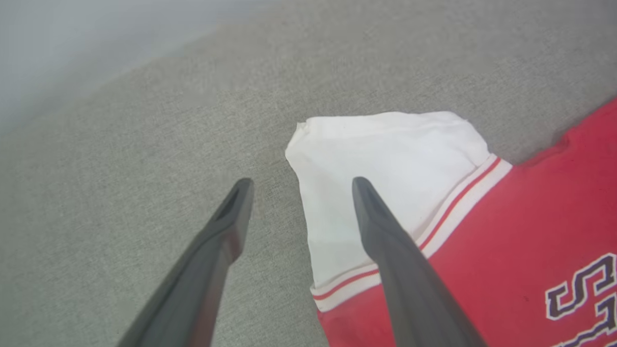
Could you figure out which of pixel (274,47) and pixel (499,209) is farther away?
pixel (274,47)
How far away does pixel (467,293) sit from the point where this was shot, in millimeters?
176 mm
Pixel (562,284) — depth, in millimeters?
175 mm
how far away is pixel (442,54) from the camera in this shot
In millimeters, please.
212 mm
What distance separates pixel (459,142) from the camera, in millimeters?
185 mm
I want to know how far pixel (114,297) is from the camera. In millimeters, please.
191 mm
